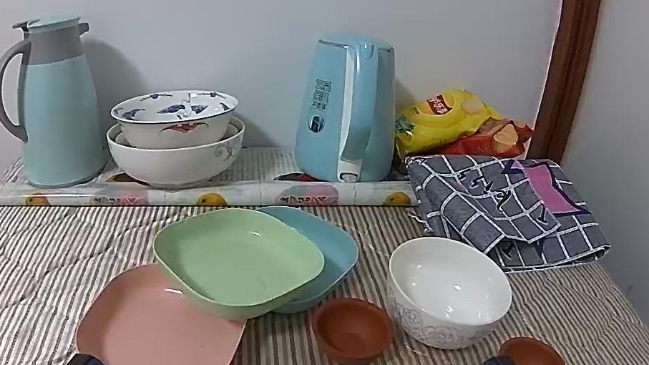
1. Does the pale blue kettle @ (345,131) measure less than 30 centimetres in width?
Yes.
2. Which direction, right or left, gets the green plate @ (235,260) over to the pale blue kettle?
right
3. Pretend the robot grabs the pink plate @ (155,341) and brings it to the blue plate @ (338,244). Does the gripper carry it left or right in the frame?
right
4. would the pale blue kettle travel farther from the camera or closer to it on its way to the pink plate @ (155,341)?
closer
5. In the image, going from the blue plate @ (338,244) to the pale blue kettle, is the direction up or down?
up
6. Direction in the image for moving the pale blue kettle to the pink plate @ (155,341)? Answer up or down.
down
